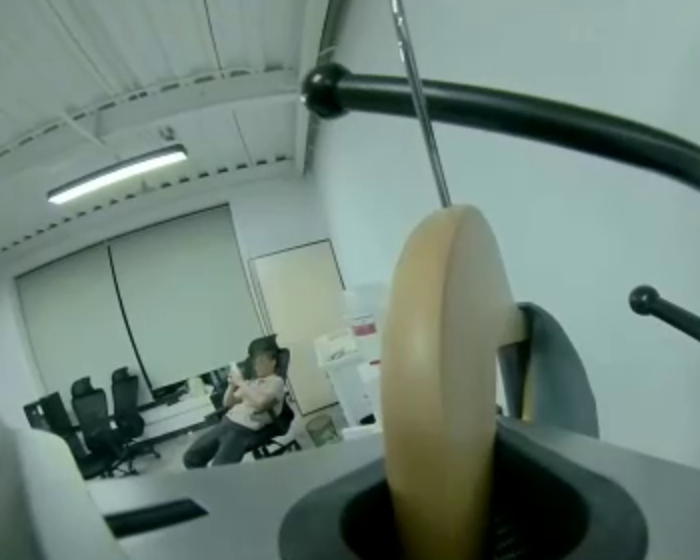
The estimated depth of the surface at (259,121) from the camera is 268 cm.
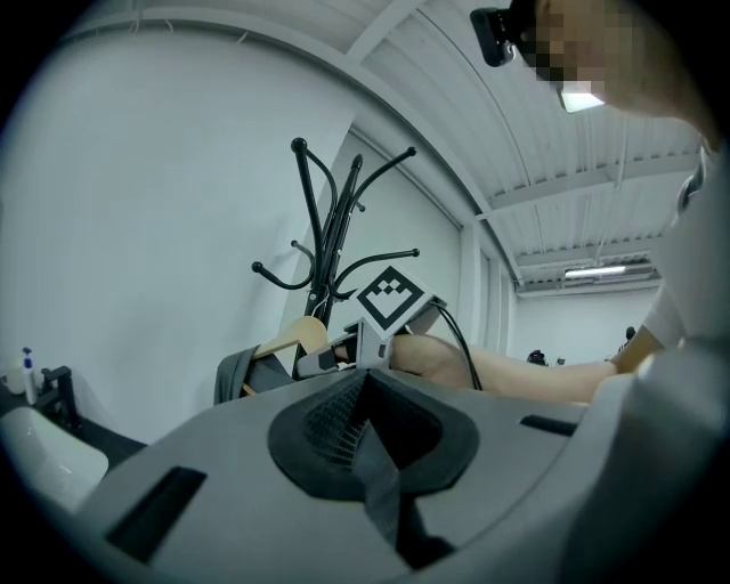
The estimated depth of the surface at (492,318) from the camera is 214 cm.
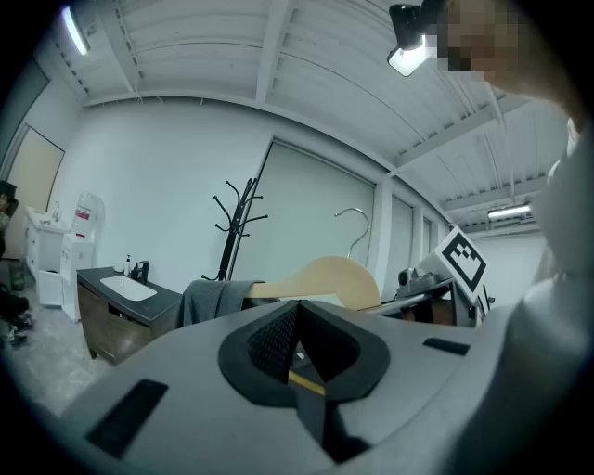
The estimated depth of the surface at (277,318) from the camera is 8 cm.
